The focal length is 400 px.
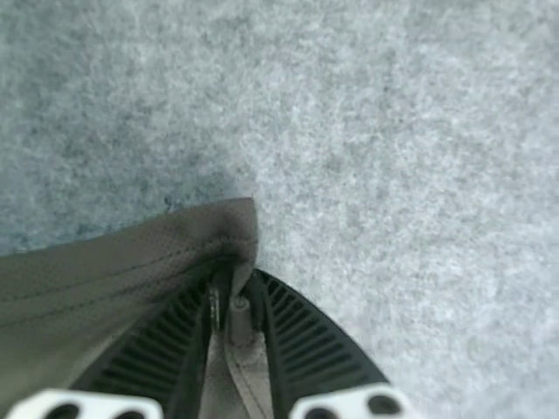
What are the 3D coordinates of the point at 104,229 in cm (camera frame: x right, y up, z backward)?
(-5.1, -0.7, -12.1)

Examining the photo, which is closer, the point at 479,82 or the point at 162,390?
the point at 162,390

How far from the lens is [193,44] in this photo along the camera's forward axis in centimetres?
11.6

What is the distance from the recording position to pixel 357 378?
82 mm

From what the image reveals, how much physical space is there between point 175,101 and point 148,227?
38mm

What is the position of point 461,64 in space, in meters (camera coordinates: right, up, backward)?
(0.057, 0.043, -0.121)

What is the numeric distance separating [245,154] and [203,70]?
2.7 centimetres

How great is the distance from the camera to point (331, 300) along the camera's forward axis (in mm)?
129

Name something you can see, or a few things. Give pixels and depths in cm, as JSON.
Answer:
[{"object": "shirt", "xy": [113, 262], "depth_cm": 11.8}]

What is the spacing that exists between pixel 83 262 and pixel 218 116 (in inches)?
2.31

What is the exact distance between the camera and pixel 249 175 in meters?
0.12

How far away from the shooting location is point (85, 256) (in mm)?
117

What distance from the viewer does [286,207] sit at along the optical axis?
12.4 centimetres

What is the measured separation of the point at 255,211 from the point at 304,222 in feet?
0.05

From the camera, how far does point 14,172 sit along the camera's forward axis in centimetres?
11.8

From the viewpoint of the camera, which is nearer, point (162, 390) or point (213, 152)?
point (162, 390)

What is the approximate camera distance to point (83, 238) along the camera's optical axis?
0.396 ft

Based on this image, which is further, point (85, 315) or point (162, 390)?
point (85, 315)
